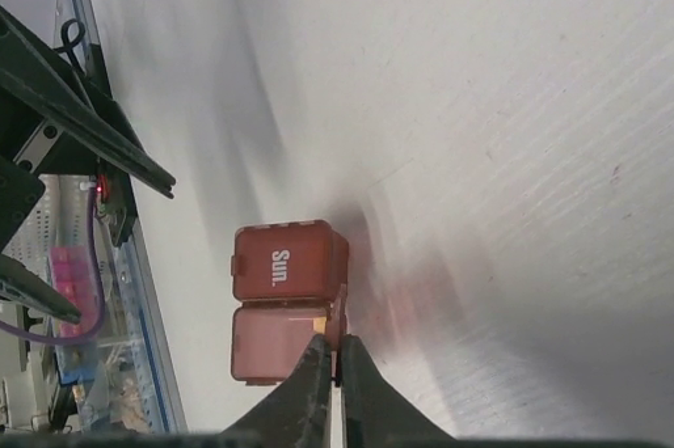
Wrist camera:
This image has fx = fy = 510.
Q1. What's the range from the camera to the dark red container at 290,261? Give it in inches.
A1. Roughly 7.1 in

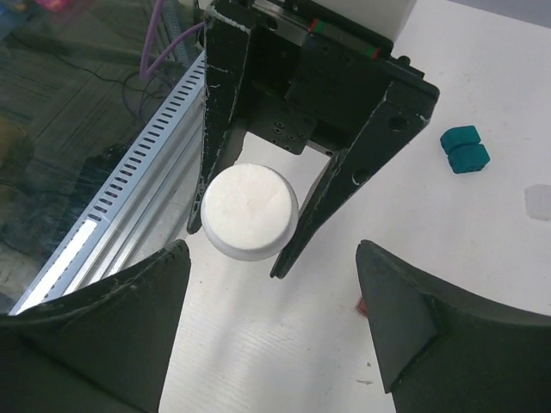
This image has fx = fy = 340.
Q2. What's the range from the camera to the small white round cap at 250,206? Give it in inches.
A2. Roughly 5.8 in

